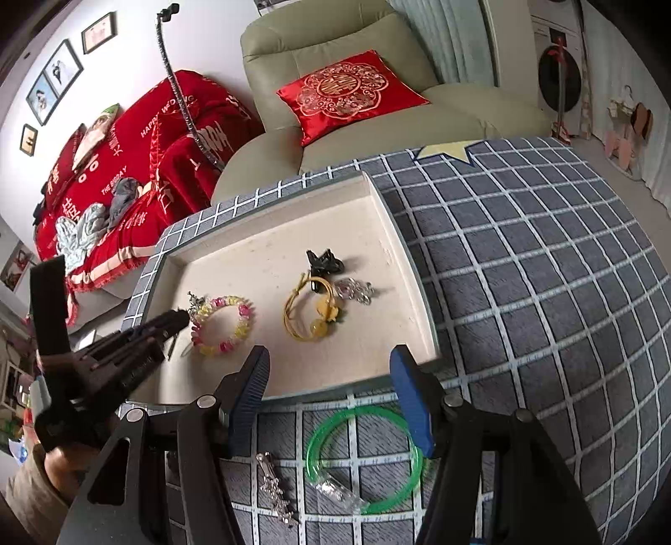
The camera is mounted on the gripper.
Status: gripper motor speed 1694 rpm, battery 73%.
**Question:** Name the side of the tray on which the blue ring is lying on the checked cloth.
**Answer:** The ring on the cloth is green, not blue, and it lies on the near side of the tray.

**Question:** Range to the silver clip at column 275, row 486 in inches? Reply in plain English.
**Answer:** Roughly 5.5 inches.

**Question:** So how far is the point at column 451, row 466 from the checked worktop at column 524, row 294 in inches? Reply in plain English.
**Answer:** approx 6.8 inches

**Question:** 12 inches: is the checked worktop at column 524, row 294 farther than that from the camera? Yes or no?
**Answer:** No

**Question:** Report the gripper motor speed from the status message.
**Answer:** 1694 rpm

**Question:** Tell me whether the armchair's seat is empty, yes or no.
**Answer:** No, a red cushion is resting on it.

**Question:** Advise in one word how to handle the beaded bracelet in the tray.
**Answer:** Gently

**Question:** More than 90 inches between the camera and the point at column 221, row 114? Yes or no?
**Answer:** No

